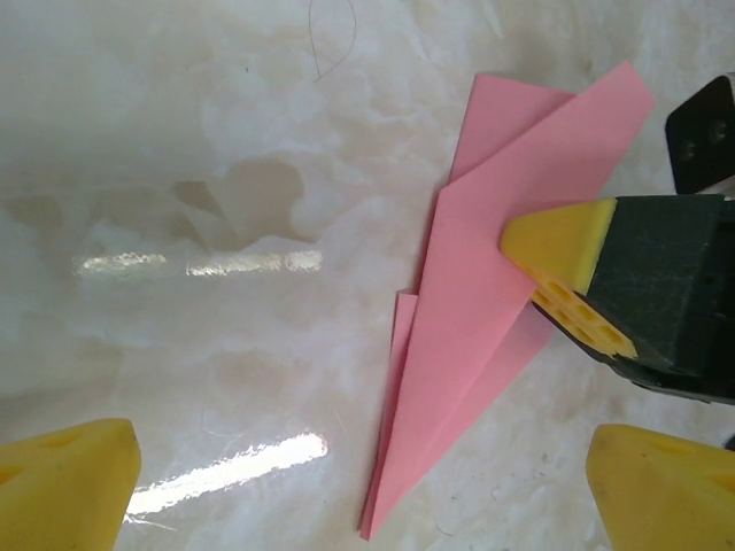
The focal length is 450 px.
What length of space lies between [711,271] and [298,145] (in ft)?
0.430

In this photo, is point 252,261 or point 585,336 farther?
point 585,336

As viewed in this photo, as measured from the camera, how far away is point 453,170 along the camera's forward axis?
7.29 inches

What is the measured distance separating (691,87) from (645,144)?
10.0 cm

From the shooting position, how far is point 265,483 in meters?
0.141

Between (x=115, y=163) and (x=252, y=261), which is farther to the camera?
(x=252, y=261)

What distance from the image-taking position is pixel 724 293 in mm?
135

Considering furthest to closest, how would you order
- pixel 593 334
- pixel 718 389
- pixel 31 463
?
1. pixel 593 334
2. pixel 718 389
3. pixel 31 463

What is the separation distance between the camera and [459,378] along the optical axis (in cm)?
17.9

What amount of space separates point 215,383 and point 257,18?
4.19 inches

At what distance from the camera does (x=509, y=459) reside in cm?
22.2

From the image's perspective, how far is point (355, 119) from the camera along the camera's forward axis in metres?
0.154

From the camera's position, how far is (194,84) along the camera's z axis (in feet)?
0.396

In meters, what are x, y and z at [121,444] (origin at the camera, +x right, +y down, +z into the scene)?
(-0.047, 0.033, 0.089)

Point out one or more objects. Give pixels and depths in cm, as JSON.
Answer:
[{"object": "paper plane", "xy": [482, 310], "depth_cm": 17.6}]

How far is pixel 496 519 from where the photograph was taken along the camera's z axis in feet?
0.715

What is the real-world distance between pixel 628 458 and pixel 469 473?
134mm

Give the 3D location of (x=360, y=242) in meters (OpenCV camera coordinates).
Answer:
(0.000, -0.013, 0.158)
